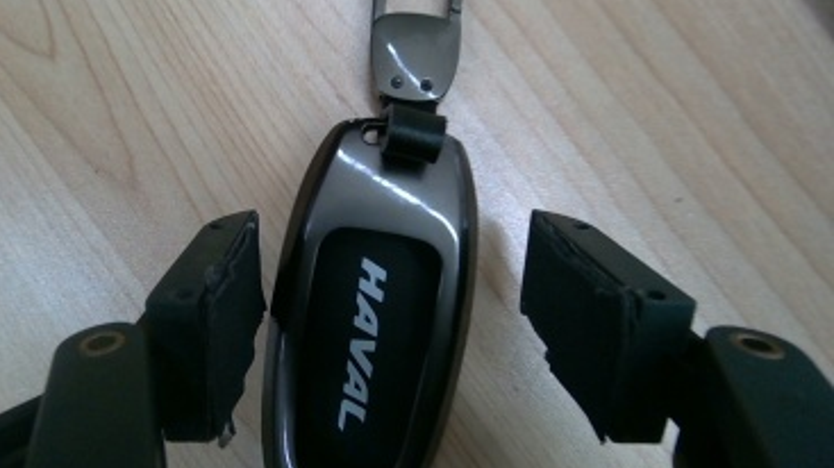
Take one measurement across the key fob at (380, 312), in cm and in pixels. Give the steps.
Actual size ≈ 3.8 cm
Edges: (273, 297), (466, 324)
Size in pixels = √((466 − 273)² + (324 − 297)²) = 195 px
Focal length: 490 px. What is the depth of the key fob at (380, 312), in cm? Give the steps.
Depth = focal length × actual size / size in pixels = 490 × 3.8 / 195 = 9.5 cm
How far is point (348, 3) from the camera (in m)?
0.122
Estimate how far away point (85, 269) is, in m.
0.120
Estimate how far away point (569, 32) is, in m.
0.120
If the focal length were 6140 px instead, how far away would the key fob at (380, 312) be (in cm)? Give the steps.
Depth = focal length × actual size / size in pixels = 6140 × 3.8 / 195 = 119.7 cm
